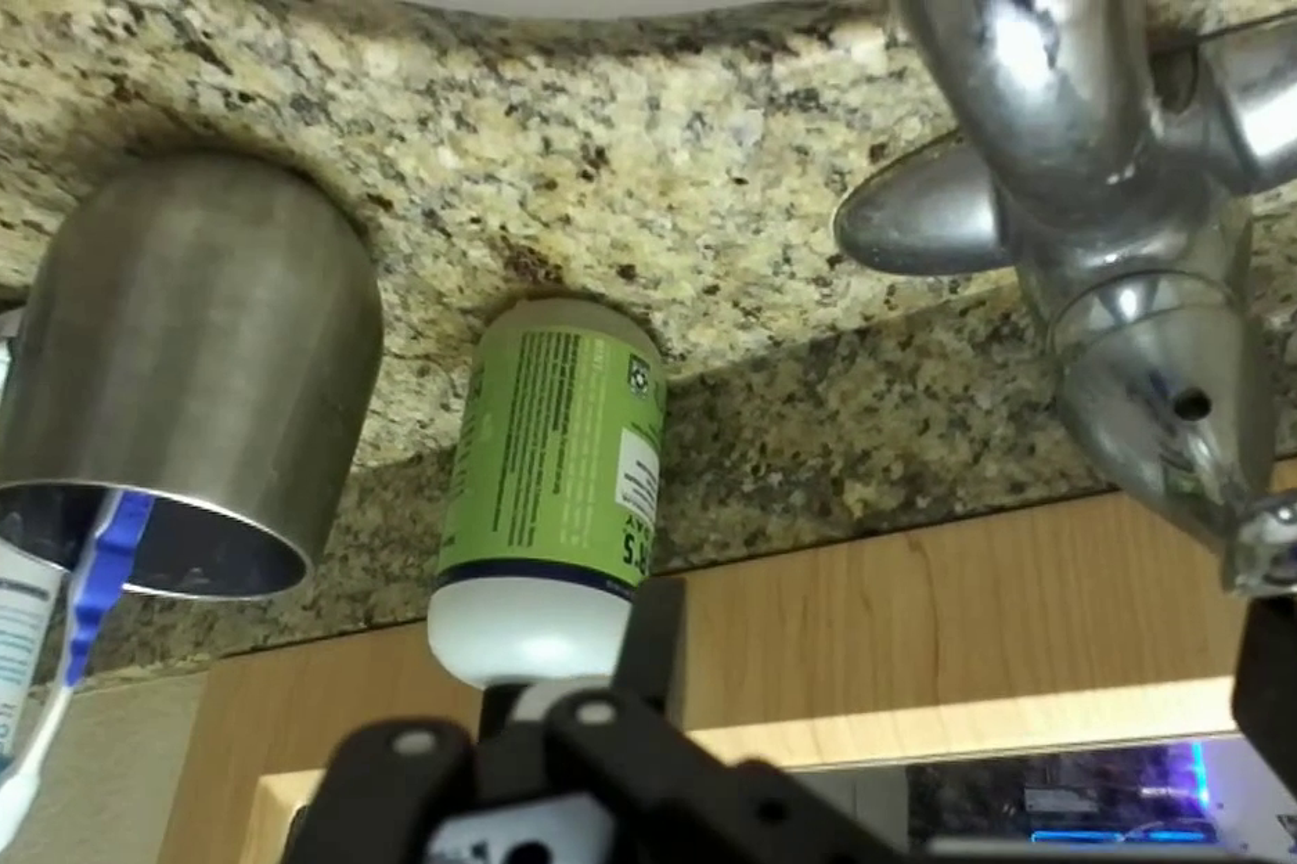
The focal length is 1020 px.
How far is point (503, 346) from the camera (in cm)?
33.2
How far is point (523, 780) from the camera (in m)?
0.112
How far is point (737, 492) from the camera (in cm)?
36.0
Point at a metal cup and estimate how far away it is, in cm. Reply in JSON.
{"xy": [201, 334], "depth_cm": 25.1}
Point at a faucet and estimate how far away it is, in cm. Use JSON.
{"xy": [1105, 161], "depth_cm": 19.0}
